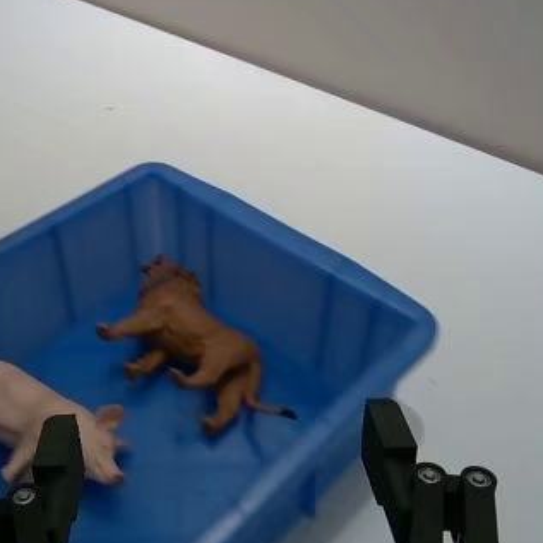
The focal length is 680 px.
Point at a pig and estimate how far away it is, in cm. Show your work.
Pixel: (2, 399)
Endpoints: (7, 479), (35, 379)
Apparent span = sqrt((35 - 7)^2 + (479 - 379)^2) = 104 px
Physical span: about 4.5 cm
Distance from the camera = focal length * physical span / apparent span = 680 * 4.5 / 104 = 29.4 cm
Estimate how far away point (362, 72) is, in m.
0.552
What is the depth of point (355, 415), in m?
0.247
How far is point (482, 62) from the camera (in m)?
0.480
